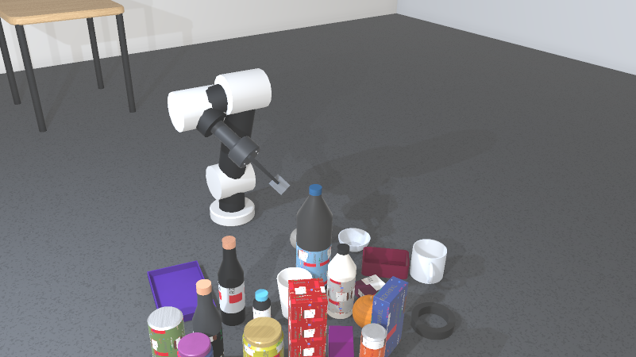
i need the depth for the box located at (306, 329)
Measure in m. 1.11 m
i need the depth for the tray located at (176, 287)
Measure in m. 1.45 m
i need the depth for the surface at (589, 138)
Measure in m. 2.40 m
i need the depth for the jar located at (263, 347)
Measure in m. 1.15 m
i need the depth for the bowl located at (354, 239)
Measure in m. 1.65 m
i need the depth for the surface at (449, 268)
Measure in m. 1.55 m
Please tell me the depth of the surface at (316, 262) as seen from the camera. Measure in m. 1.36 m
